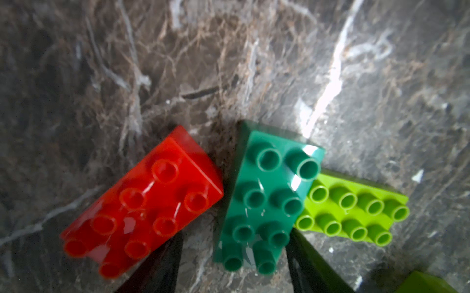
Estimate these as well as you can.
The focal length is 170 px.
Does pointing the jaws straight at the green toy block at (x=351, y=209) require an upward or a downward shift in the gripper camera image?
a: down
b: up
b
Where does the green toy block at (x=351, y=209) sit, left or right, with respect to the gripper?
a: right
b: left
a
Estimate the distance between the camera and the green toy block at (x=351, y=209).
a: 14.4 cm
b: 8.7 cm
b
